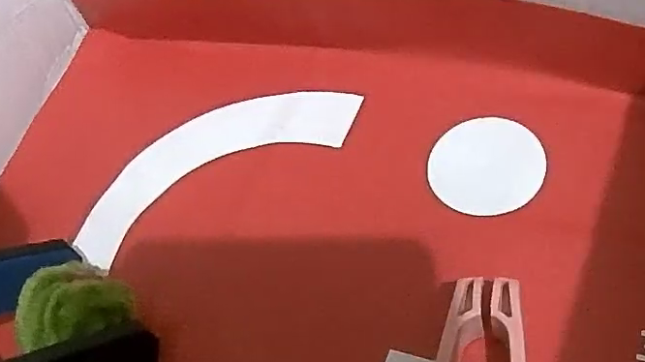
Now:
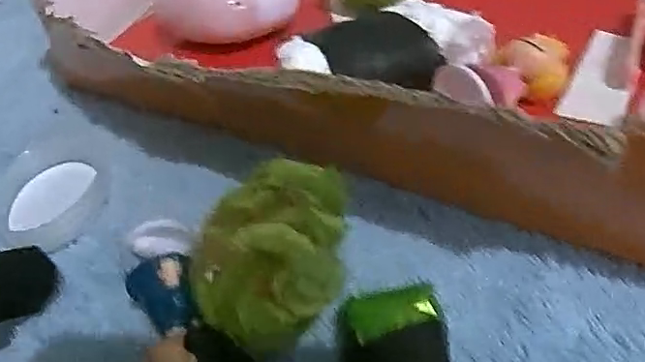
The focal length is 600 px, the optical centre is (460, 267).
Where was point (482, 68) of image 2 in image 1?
out of view
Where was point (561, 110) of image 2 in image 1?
out of view
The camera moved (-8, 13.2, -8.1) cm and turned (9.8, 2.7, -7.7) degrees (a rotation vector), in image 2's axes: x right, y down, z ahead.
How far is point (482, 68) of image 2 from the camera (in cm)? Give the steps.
Match in image 1: out of view, so can't triangulate
Depth by eye: about 16.2 cm
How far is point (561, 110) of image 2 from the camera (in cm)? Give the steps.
Match in image 1: out of view, so can't triangulate
Depth by eye: about 17.8 cm
